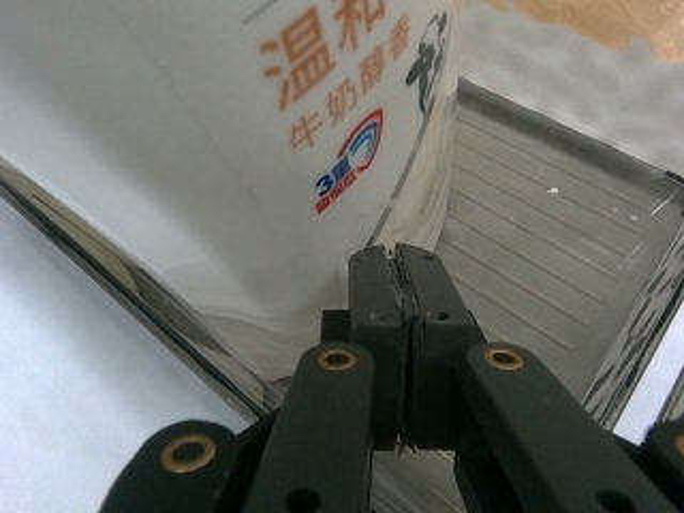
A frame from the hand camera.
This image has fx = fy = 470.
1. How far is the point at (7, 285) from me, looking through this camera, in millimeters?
189 millimeters
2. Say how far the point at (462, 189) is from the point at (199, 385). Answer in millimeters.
120 millimeters
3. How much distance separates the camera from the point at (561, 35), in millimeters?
154 millimeters
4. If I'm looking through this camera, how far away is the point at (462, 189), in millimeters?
178 millimeters
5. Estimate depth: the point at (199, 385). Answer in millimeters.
161 millimeters
